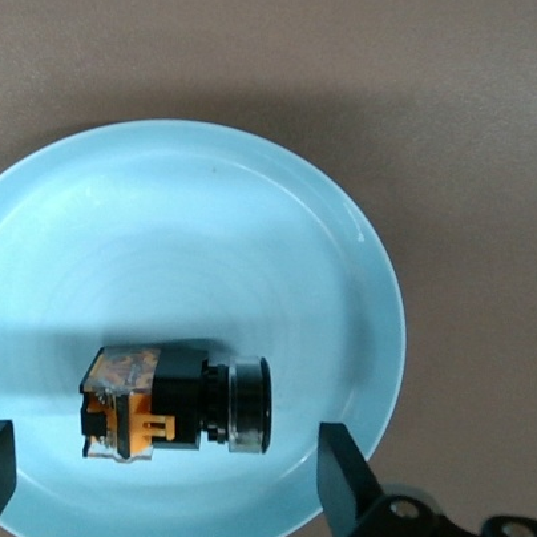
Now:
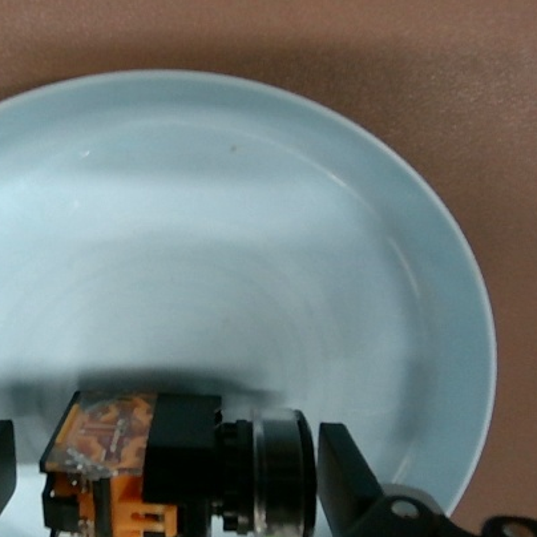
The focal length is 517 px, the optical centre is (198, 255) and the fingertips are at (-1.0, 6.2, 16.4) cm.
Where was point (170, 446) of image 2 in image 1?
[170, 378]
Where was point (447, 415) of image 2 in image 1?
[374, 366]
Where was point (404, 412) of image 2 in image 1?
[345, 365]
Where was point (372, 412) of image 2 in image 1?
[321, 365]
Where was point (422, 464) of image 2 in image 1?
[359, 405]
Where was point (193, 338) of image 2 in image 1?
[186, 307]
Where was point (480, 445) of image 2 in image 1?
[397, 390]
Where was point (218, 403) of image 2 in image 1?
[205, 354]
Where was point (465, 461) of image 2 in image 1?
[388, 400]
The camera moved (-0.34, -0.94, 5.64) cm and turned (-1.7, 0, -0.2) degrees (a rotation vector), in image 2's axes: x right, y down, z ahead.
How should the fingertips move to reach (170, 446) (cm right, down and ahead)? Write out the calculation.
In image 1: (170, 378)
Lens distortion: small
With the camera's turn undone = (170, 378) rotated by (1.7, 0, 0.2) degrees = (170, 362)
Disparity in y = 362 - 446 = -84 px
Pixels from centre = 362 - 255 = 107 px
Depth = (focal length * move down - pixels from centre * move ahead) / disparity = (517 * (-0.94) - 107 * 5.64) / (-84) = (-485.98 - 603.48) / (-84) = -1089.46 / (-84) = 13.0 cm
Right of the camera = (x - centre x) * depth / focal length = (170 - 198) * 13.0 / 517 = -0.7 cm
Down from the camera = (y - centre y) * depth / focal length = (446 - 255) * 13.0 / 517 = 4.8 cm
Offset = (right, down, depth) - fingertips = (-0.7, 4.8, 13.0) - (-1.0, 6.2, 16.4) = (0.3, -1.4, -3.4) cm
Between the fingers? maybe
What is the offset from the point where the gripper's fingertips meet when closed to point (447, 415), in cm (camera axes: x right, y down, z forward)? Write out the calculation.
In image 1: (374, 366)
Lens distortion: small
With the camera's turn undone = (374, 366) rotated by (1.7, 0, 0.2) degrees = (373, 351)
Disparity in x = 373 - 447 = -74 px
Pixels from centre = 373 - 198 = 175 px
Depth = (focal length * move right - pixels from centre * move ahead) / disparity = (517 * (-0.34) - 175 * 5.64) / (-74) = (-175.78 - 987) / (-74) = -1162.78 / (-74) = 15.7 cm
Right of the camera = (x - centre x) * depth / focal length = (447 - 198) * 15.7 / 517 = 7.6 cm
Down from the camera = (y - centre y) * depth / focal length = (415 - 255) * 15.7 / 517 = 4.9 cm
Offset = (right, down, depth) - fingertips = (7.6, 4.9, 15.7) - (-1.0, 6.2, 16.4) = (8.6, -1.3, -0.7) cm
Between the fingers? no
